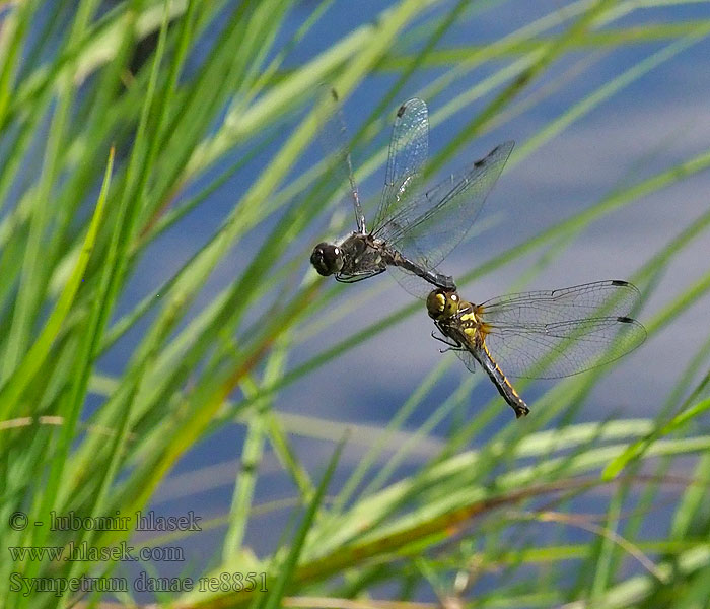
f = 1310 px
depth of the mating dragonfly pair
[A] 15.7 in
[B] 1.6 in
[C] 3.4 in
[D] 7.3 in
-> D
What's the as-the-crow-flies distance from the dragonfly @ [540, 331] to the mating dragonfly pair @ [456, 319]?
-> 0.7 in
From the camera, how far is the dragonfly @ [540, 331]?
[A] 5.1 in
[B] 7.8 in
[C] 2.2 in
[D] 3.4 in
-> B
